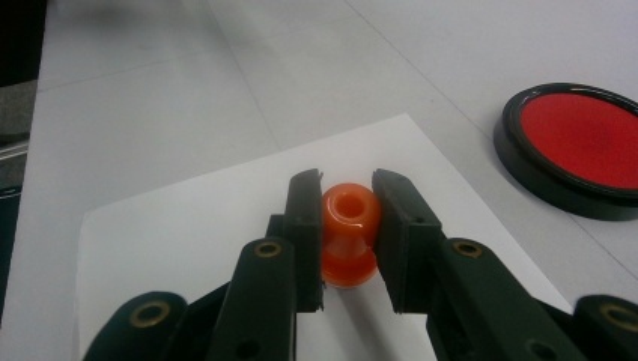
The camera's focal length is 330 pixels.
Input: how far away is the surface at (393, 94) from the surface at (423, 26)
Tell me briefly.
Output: Somewhere around 7.5 cm.
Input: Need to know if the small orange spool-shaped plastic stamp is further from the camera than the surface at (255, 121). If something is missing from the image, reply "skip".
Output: No.
